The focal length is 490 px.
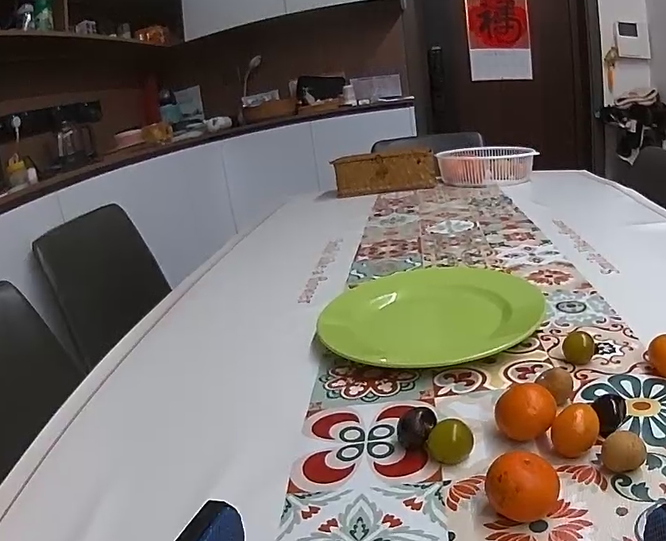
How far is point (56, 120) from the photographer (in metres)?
1.626

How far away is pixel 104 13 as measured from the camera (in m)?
1.841

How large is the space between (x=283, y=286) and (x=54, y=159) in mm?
1426

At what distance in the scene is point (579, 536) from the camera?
20.1 cm

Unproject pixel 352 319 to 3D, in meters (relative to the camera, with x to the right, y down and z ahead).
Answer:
(0.019, 0.049, 0.489)

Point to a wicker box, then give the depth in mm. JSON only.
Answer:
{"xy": [383, 171], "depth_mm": 1231}

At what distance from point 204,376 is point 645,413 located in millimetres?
394

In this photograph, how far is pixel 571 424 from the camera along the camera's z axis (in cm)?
25.6

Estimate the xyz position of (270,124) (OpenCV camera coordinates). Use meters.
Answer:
(-0.309, -0.677, 2.196)

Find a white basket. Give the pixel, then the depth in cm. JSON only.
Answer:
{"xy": [486, 163], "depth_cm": 115.8}

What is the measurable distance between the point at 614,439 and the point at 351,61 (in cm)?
236.3

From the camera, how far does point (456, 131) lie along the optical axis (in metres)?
2.517

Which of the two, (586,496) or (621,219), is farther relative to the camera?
(621,219)

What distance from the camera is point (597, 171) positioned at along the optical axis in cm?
228.3

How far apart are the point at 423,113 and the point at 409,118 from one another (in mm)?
253

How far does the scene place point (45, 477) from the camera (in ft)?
1.157

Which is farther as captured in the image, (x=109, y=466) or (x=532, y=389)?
(x=109, y=466)

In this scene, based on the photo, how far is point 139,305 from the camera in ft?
3.995

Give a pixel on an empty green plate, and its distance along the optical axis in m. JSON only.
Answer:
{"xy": [432, 316], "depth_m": 0.479}

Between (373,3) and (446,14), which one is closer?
(373,3)
